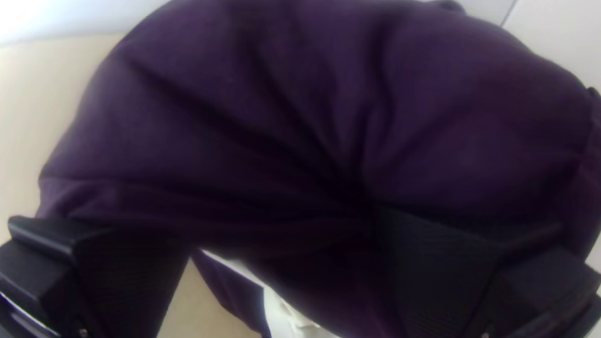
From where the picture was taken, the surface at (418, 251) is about 7 cm away.
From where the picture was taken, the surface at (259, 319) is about 16 cm away.
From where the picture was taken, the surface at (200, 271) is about 17 cm away.
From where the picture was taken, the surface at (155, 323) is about 7 cm away.
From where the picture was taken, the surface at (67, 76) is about 23 cm away.
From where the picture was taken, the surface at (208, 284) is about 17 cm away.
